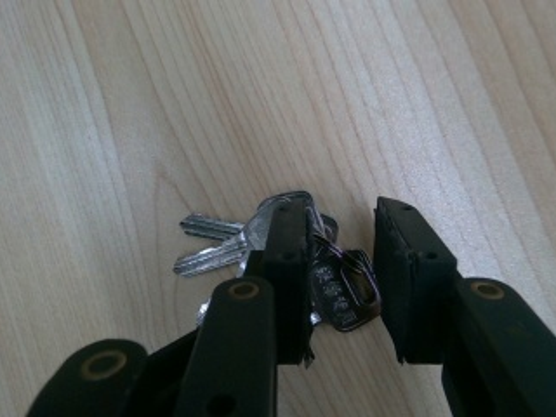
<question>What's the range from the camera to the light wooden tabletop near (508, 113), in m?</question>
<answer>That's 0.115m.</answer>
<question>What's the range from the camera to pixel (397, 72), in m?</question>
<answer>That's 0.121m.</answer>
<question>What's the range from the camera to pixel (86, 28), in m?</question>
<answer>That's 0.140m.</answer>
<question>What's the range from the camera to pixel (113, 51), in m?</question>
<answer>That's 0.138m.</answer>
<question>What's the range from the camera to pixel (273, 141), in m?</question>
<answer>That's 0.127m.</answer>
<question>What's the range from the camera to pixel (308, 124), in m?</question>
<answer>That's 0.125m.</answer>
